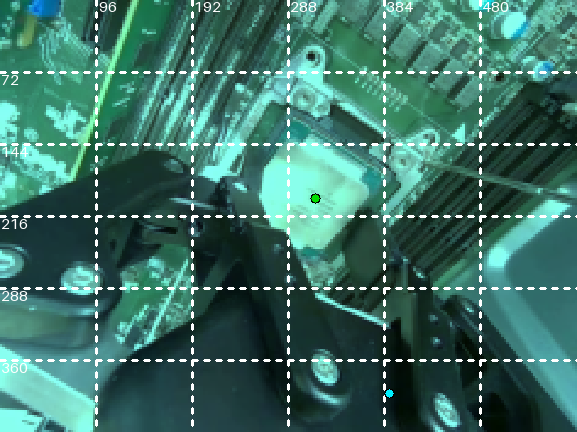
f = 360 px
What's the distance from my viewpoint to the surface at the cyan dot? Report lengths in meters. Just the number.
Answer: 0.072
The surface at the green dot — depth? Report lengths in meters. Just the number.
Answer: 0.153
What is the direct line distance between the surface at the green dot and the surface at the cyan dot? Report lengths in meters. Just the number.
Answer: 0.092
